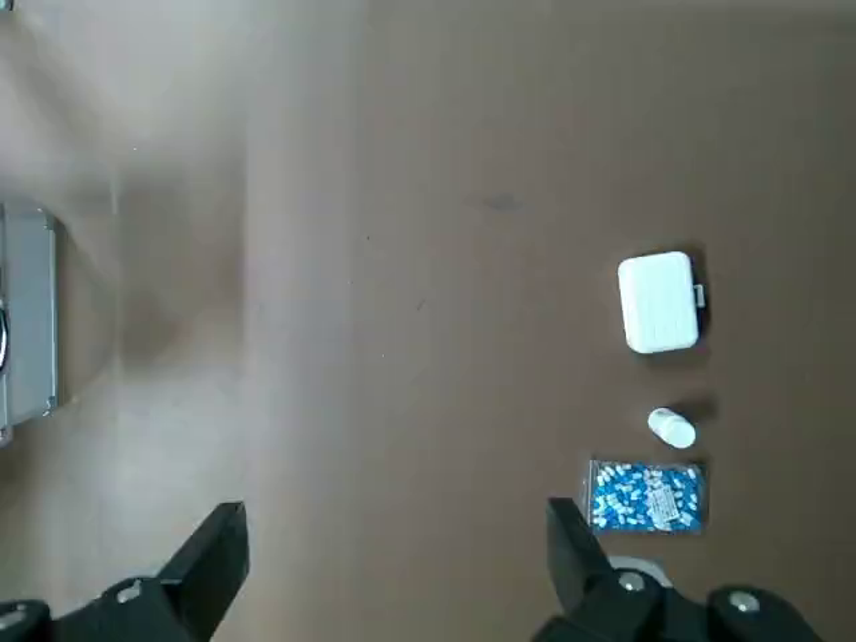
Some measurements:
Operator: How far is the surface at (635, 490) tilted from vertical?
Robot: About 86°.
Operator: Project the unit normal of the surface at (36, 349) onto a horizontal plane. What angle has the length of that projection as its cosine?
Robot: About 2°.
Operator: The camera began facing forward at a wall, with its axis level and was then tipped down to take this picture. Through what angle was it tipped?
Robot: About 85°.
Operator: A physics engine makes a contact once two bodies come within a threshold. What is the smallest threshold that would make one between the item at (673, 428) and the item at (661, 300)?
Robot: About 2.8 in.
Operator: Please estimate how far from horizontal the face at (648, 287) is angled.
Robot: About 7°.
